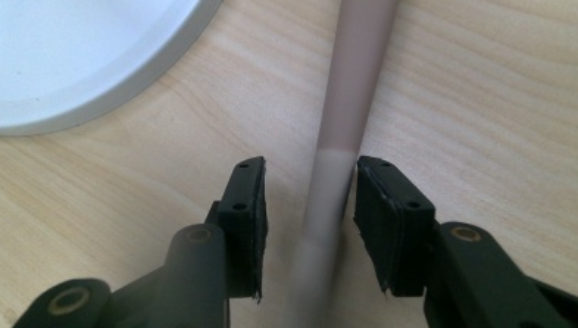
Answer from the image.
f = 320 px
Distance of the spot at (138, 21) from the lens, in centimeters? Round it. The spot at (138, 21) is at a depth of 13 cm.
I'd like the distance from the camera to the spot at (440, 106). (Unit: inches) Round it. The estimated depth of the spot at (440, 106) from the camera is 5 in.
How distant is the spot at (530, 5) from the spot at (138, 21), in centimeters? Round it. A string stretched from the spot at (138, 21) to the spot at (530, 5) would measure 15 cm.
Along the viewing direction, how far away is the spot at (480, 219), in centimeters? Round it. The spot at (480, 219) is at a depth of 11 cm.
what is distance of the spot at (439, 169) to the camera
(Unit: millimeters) The spot at (439, 169) lies at roughly 115 mm from the camera.
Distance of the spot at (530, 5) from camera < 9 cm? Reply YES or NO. NO
